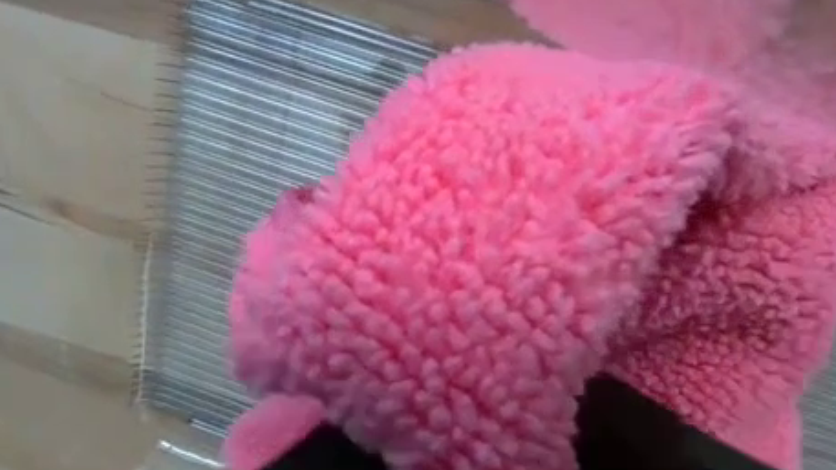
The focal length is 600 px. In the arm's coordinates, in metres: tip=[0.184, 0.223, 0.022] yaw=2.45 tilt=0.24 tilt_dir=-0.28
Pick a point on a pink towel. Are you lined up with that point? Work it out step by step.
Pink towel: pixel (489, 397)
Where the gripper would land: (491, 371)
Error right in the picture: about 0.003 m
Error up in the picture: about 0.018 m, ignoring height (the point only appears below the landing spot because of the viewpoint)
Picture right, in the arm's axes = (cos(yaw), sin(yaw)) = (cos(2.45), sin(2.45)) = (-0.770, 0.638)
Picture up, in the arm's axes = (-sin(yaw), cos(yaw)) = (-0.638, -0.770)
Move = error right * picture right + error up * picture up = 0.003 * (-0.770, 0.638) + 0.018 * (-0.638, -0.770) = (-0.014, -0.012) m
Goal = tip + move = (0.184, 0.223) + (-0.014, -0.012) = (0.170, 0.211) m
Length of the move = sqrt((-0.014)^2 + (-0.012)^2) = 0.018 m
Lined up (within 0.02 m)? 0.018 < 0.02, so yes
